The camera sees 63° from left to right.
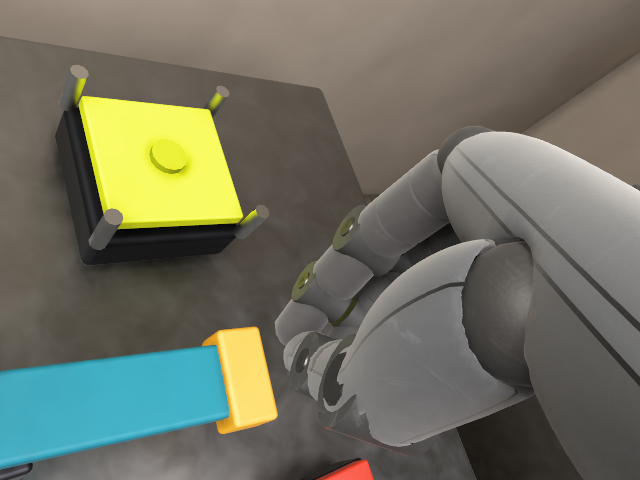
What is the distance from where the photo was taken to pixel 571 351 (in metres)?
0.067

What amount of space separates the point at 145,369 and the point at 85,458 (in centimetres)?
10.2

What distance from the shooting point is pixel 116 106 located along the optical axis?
51.6 centimetres

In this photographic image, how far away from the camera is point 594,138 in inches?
77.90

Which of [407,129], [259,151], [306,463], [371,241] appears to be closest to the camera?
[371,241]

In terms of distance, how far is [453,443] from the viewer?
69.0cm

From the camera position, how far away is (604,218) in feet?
0.251

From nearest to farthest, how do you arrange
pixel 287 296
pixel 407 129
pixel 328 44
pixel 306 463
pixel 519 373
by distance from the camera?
pixel 519 373
pixel 306 463
pixel 287 296
pixel 328 44
pixel 407 129

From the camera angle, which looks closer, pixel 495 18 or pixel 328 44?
pixel 328 44

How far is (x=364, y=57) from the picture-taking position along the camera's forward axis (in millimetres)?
1326

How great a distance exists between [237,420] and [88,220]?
227 millimetres

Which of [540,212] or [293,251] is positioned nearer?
[540,212]

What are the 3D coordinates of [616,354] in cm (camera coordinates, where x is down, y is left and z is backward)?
(1.3, -3.5, -6.1)

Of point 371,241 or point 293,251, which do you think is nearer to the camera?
point 371,241

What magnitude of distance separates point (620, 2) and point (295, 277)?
1420mm

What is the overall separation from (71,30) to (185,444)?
31.62 inches

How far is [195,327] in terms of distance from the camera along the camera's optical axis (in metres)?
0.550

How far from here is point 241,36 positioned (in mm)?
1109

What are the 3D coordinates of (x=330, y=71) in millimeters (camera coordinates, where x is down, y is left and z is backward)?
(-431, -27, -1333)

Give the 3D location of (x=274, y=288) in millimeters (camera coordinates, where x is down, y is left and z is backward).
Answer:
(59, 55, -632)

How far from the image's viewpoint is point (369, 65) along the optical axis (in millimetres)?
1366

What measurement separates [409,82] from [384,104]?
10.5 cm

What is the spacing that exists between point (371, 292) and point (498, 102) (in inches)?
72.40
